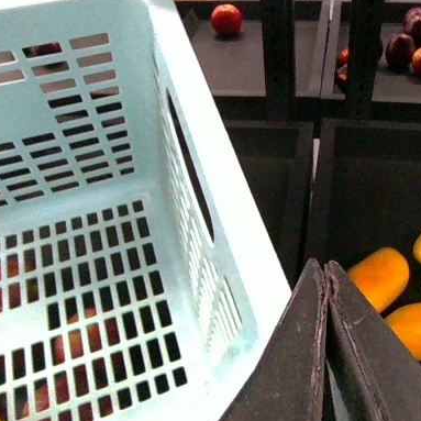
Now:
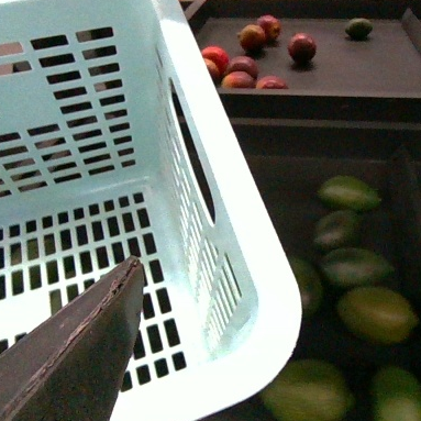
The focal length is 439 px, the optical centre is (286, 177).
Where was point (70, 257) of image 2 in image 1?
[68, 269]
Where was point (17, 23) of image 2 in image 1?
[7, 31]
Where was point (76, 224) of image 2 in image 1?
[74, 234]
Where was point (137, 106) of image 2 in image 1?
[135, 113]
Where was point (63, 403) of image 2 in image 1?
on the gripper
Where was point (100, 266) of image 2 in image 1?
[99, 278]
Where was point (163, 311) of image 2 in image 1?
[163, 325]
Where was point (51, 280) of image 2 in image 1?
[48, 293]
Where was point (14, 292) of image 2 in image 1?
[11, 306]
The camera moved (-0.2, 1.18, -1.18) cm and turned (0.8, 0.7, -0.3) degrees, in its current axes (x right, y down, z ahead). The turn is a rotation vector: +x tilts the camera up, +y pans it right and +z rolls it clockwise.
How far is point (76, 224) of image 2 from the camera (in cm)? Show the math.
In image 1: (74, 234)
Lens distortion: small
Without the rotation = (74, 234) rotated by (-0.8, -0.7, 0.3) degrees = (67, 239)
Shift in y = 239 - 224 = 15 px
Pixels from centre = 239 - 177 = 62 px
Depth = (focal length * move down - pixels from centre * move ahead) / shift = (439 * 1.18 - 62 * (-1.18)) / 15 = (518.02 - (-73.16)) / 15 = 591.18 / 15 = 39.4 cm
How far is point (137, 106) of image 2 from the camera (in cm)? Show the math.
In image 1: (135, 113)
Lens distortion: small
Without the rotation = (135, 113) rotated by (-0.8, -0.7, 0.3) degrees = (130, 118)
Shift in y = 118 - 106 = 12 px
Pixels from centre = 118 - 177 = -59 px
Depth = (focal length * move down - pixels from centre * move ahead) / shift = (439 * 1.18 - (-59) * (-1.18)) / 12 = (518.02 - 69.62) / 12 = 448.4 / 12 = 37.4 cm
